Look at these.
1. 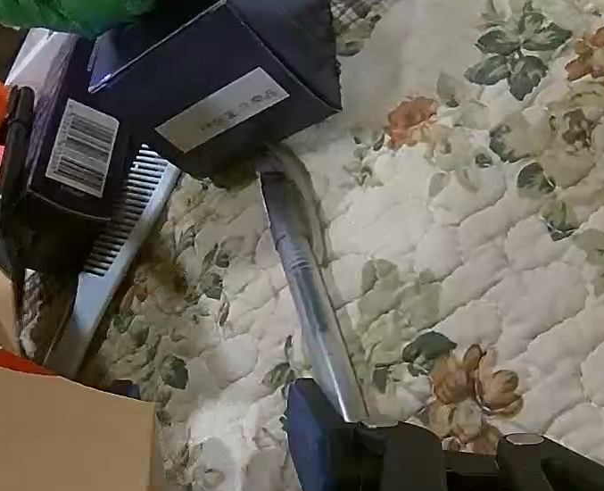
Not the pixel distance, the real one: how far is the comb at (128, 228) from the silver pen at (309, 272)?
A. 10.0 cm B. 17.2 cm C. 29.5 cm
A. 10.0 cm
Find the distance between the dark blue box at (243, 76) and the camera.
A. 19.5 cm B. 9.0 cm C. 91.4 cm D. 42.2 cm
A. 19.5 cm
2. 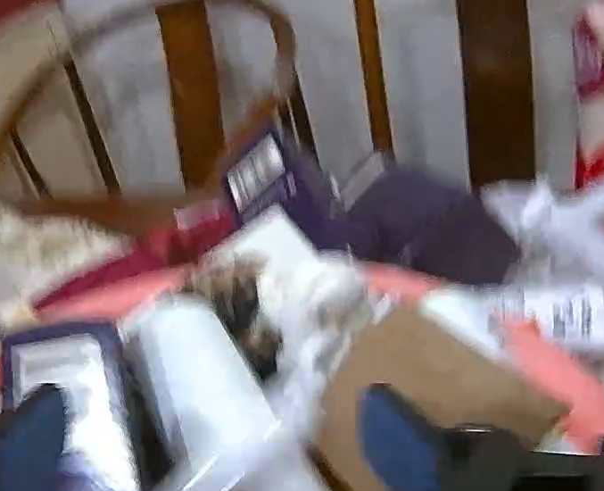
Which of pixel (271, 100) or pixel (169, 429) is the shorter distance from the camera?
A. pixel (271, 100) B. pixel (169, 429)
B. pixel (169, 429)
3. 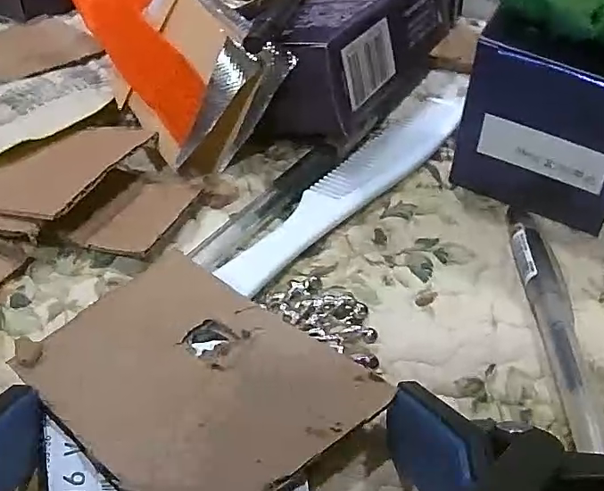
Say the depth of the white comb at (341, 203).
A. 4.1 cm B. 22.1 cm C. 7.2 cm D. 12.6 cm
B. 22.1 cm
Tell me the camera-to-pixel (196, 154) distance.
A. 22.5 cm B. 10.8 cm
A. 22.5 cm
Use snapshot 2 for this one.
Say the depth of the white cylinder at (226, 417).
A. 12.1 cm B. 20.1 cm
B. 20.1 cm
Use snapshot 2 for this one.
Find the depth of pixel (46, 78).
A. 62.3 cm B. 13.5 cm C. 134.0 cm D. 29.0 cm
C. 134.0 cm
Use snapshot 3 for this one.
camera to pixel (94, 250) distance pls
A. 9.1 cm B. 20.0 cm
B. 20.0 cm
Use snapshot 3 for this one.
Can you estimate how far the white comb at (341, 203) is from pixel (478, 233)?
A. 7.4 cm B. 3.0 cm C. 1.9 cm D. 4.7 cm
D. 4.7 cm
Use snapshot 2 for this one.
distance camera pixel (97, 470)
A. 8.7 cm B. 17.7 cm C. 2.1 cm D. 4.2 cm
B. 17.7 cm
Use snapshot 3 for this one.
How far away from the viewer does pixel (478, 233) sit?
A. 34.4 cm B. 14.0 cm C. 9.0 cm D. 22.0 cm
D. 22.0 cm
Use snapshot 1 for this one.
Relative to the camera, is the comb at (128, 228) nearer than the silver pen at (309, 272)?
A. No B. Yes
A. No
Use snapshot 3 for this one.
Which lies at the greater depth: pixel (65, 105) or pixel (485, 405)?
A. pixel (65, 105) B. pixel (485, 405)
A. pixel (65, 105)
